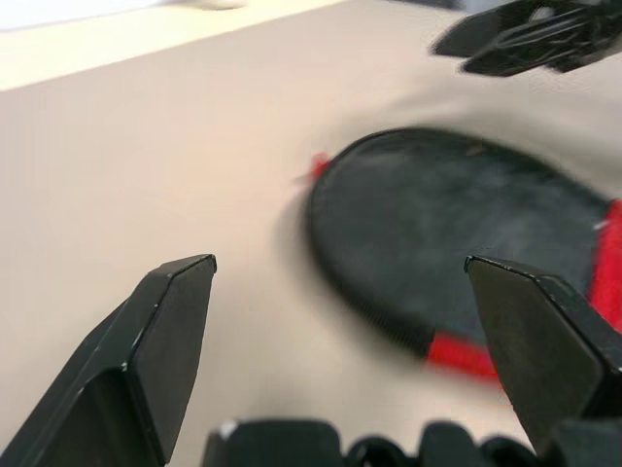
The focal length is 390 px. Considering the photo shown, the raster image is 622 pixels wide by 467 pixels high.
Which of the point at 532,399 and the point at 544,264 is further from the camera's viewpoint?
the point at 544,264

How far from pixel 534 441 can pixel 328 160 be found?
0.238 meters

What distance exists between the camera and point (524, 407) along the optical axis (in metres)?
0.076

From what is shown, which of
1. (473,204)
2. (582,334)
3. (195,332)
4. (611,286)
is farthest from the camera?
(473,204)

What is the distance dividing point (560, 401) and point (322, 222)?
163 millimetres

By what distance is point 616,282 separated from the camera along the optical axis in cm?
18.8

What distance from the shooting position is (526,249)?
20.6 cm

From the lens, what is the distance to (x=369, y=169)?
0.861 feet

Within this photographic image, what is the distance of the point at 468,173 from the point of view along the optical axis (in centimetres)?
26.5

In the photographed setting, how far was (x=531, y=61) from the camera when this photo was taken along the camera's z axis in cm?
22.0

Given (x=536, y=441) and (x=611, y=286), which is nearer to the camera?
(x=536, y=441)

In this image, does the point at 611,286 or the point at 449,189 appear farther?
the point at 449,189

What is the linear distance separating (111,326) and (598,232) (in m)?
0.255

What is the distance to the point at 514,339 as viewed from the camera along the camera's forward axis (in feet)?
0.264

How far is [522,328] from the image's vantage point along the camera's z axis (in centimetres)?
7.8

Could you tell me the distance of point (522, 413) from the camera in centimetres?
7.7

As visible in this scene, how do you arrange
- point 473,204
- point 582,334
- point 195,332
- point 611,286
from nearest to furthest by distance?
point 582,334 → point 195,332 → point 611,286 → point 473,204

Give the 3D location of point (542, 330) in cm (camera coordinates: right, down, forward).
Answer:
(4.4, 1.8, 7.1)

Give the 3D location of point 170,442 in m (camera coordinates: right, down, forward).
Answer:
(-0.026, 0.038, 0.070)

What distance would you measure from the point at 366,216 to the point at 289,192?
5.9cm

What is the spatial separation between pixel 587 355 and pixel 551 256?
0.526ft

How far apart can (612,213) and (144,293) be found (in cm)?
27.0

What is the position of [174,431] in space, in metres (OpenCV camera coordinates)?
(-0.026, 0.036, 0.071)
